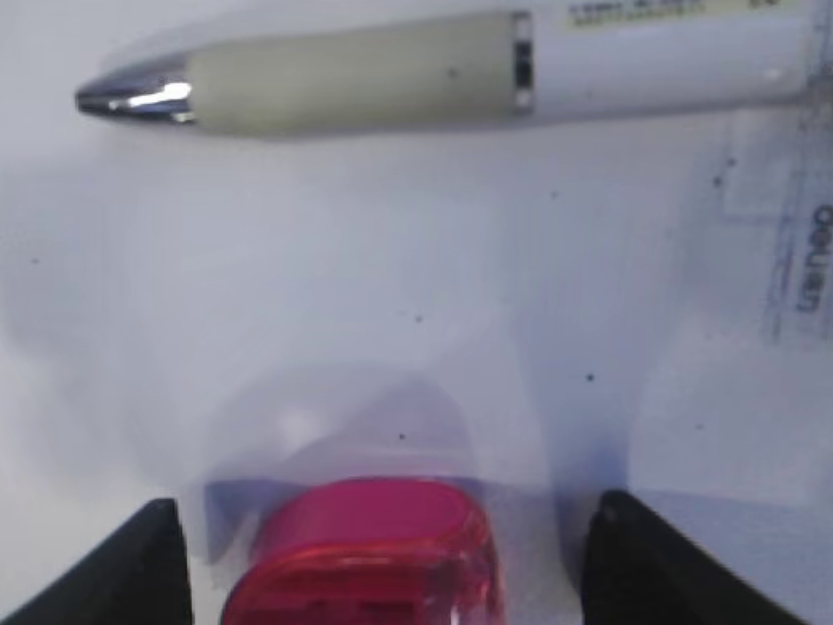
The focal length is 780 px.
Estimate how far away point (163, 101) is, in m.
0.097
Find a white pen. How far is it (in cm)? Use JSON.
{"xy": [483, 72], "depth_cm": 8.9}
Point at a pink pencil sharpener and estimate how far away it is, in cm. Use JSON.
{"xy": [365, 617], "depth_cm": 11.0}
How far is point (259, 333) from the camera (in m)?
0.115
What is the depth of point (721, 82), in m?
0.088
